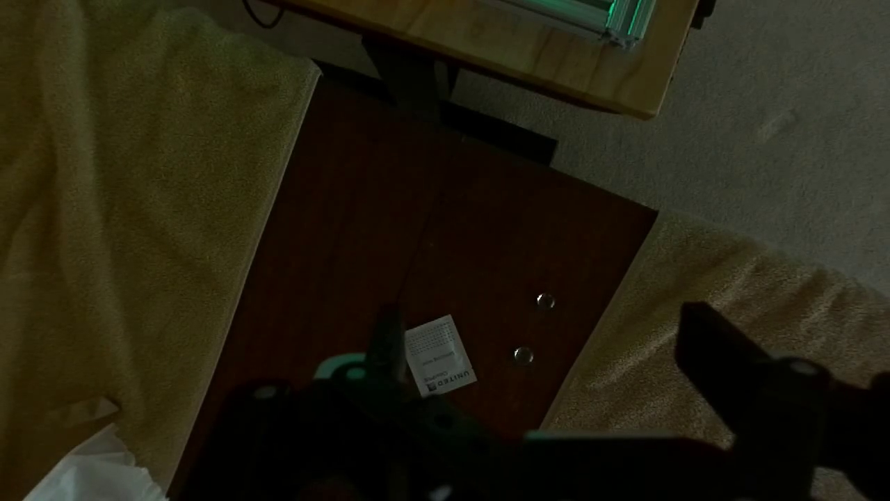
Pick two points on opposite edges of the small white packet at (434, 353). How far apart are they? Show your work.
True size ≈ 7.9 cm
Endpoints: (423, 324), (450, 390)
Size in pixels = sqrt((450 - 423)^2 + (390 - 324)^2) = 71 px
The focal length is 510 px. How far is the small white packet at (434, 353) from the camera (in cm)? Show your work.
Distance = focal length * true size / size in pixels = 510 * 7.9 / 71 = 56.7 cm
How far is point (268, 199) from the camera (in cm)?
54.7
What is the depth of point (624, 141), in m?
1.26
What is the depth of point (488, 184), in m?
0.54
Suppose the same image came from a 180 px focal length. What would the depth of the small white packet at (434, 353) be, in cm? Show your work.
Distance = focal length * true size / size in pixels = 180 * 7.9 / 71 = 20.0 cm
